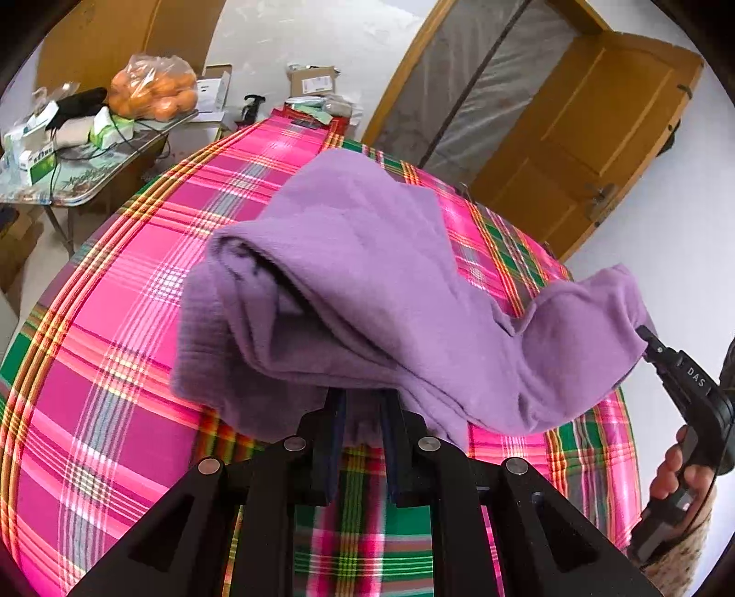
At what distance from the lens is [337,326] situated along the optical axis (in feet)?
0.326

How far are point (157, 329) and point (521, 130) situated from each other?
1.897m

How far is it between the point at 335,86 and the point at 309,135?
3.144 ft

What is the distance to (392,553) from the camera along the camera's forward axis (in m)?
0.115

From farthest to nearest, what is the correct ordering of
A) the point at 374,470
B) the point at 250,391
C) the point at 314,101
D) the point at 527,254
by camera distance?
the point at 314,101, the point at 527,254, the point at 374,470, the point at 250,391

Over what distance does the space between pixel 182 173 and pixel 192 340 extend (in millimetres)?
223

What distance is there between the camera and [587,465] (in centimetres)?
21.0

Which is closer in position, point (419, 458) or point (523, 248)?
point (419, 458)

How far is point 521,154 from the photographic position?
122.3cm

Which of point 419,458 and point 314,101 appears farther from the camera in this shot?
point 314,101

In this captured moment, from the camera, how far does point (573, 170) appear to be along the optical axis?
0.850 meters

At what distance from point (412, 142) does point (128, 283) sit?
1.779 meters

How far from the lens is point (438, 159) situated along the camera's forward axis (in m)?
1.597

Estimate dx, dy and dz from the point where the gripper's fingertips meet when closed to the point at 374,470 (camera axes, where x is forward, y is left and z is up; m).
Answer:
(0.013, -0.005, -0.053)

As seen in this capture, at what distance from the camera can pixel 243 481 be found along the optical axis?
0.206 feet

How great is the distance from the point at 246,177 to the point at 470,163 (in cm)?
179.9

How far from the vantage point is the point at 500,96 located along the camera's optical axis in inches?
46.91

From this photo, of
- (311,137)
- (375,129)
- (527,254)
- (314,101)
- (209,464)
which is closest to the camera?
(209,464)

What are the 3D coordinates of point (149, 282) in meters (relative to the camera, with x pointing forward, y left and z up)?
(0.148, 0.145, 0.022)

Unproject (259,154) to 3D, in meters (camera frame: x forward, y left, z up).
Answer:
(0.295, 0.133, 0.201)

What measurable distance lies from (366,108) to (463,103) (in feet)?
2.138

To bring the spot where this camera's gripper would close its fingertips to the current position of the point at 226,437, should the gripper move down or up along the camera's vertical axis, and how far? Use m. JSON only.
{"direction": "down", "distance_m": 0.028}

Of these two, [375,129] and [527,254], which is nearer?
[527,254]

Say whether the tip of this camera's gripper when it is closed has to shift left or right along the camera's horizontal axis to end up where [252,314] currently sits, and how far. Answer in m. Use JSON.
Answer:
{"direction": "left", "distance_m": 0.040}

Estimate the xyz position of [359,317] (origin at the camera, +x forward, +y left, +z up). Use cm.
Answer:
(9.8, 0.2, -0.1)

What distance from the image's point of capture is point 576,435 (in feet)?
0.755

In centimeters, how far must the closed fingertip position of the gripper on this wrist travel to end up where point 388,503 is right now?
7.2
